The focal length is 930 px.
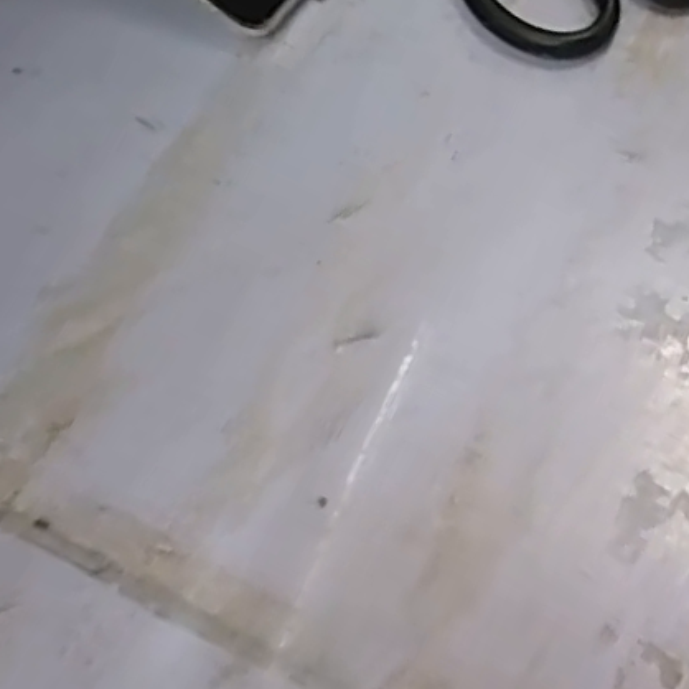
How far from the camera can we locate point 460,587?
273 mm

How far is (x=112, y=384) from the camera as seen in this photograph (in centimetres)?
30.9

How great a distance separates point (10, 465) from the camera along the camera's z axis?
305 mm

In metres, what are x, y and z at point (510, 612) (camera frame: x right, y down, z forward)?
(0.046, 0.071, 0.268)

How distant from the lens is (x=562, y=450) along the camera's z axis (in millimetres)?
277

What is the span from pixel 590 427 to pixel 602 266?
50 millimetres

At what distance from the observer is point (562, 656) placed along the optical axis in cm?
26.3

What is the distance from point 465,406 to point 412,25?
0.14 meters

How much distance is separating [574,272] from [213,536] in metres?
0.13

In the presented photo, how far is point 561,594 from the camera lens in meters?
0.27

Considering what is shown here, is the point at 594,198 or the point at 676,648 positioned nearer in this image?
the point at 676,648

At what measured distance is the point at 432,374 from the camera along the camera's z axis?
0.948 feet

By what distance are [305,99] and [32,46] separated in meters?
0.10

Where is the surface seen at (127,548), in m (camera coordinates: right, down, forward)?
(-0.057, 0.053, 0.292)

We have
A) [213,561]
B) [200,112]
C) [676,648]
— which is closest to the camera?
[676,648]

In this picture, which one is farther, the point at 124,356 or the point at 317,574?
the point at 124,356

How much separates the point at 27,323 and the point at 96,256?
2.8 centimetres

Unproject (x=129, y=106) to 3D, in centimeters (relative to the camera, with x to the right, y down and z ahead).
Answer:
(-7.5, -8.5, 33.6)

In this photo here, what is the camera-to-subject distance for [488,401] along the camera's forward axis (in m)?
0.28

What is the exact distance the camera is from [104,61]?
0.34m

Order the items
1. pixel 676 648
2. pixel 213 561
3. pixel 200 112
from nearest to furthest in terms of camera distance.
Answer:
1. pixel 676 648
2. pixel 213 561
3. pixel 200 112

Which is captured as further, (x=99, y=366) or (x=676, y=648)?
(x=99, y=366)

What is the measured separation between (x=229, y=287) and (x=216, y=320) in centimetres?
1.1
